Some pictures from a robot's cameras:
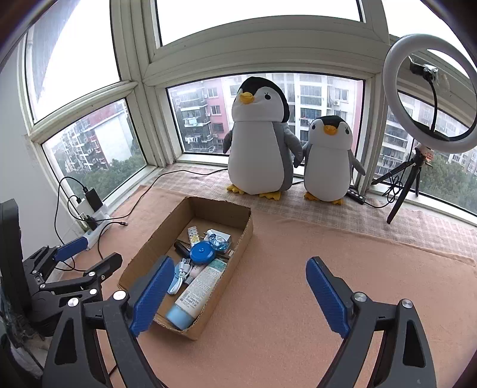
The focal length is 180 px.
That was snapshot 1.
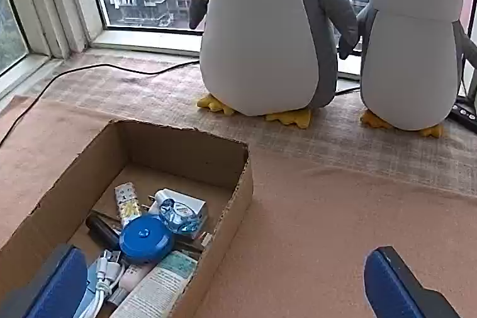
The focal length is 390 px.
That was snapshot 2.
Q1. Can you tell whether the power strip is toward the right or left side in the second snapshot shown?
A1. right

